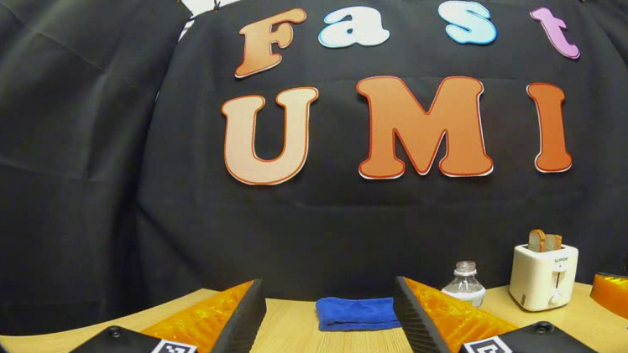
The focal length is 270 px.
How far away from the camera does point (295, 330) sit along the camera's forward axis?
20.55 inches

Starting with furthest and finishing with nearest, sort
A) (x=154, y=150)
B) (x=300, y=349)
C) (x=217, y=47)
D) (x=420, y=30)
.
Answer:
(x=217, y=47), (x=154, y=150), (x=420, y=30), (x=300, y=349)

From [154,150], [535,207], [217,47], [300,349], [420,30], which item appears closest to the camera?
[300,349]

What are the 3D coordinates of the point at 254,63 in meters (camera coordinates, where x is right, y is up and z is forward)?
(-0.226, 0.482, 0.912)

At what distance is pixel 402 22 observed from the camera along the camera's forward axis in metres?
0.789

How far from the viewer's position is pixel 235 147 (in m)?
0.838

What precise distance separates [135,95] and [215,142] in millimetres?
391

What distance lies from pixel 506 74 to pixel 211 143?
0.997m

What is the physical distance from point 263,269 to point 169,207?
1.348 feet

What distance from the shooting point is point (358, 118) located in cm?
73.5

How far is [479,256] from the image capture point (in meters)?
0.593

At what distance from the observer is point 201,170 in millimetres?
855

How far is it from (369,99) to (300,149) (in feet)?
0.856

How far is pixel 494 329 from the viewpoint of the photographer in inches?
2.76

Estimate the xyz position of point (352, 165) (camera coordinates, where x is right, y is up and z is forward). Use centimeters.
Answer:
(10.3, 3.3, 72.1)

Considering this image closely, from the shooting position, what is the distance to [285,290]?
73.0 cm

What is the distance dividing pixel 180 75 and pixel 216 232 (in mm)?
730

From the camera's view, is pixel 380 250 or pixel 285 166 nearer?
pixel 380 250

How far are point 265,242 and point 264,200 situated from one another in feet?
0.465

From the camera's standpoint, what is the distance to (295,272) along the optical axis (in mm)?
731

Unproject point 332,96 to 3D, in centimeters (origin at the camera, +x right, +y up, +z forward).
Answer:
(5.6, 27.2, 77.4)

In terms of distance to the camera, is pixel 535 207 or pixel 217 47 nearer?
pixel 535 207
